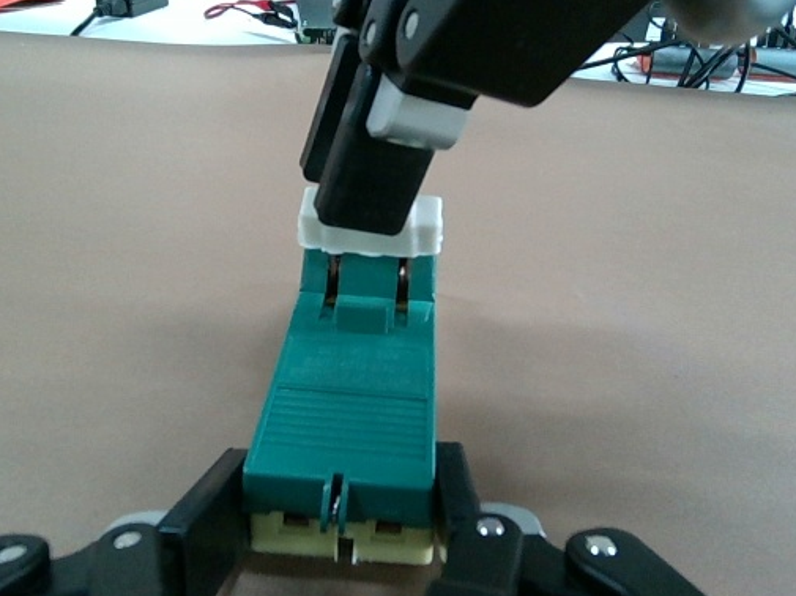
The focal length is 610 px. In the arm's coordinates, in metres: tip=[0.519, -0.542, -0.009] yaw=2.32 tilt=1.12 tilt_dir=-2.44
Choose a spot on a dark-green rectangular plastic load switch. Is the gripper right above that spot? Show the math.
Dark-green rectangular plastic load switch: pixel (352, 406)
Where the gripper would land: (341, 477)
Error right in the picture ≈ 0.002 m
Error up in the picture ≈ -0.002 m
Picture right, in the arm's axes = (cos(yaw), sin(yaw)) = (cos(2.32), sin(2.32)) = (-0.681, 0.732)
Picture up, in the arm's axes = (-sin(yaw), cos(yaw)) = (-0.732, -0.681)
Move = error right × picture right + error up × picture up = 0.002 × (-0.681, 0.732) + (-0.002) × (-0.732, -0.681) = (0.000, 0.003) m
New position = tip + move = (0.519, -0.542) + (0.000, 0.003) = (0.519, -0.539) m
Distance to move = √(0.000² + 0.003²) = 0.003 m
Lined up (within 0.02 m)? 0.003 < 0.02, so yes
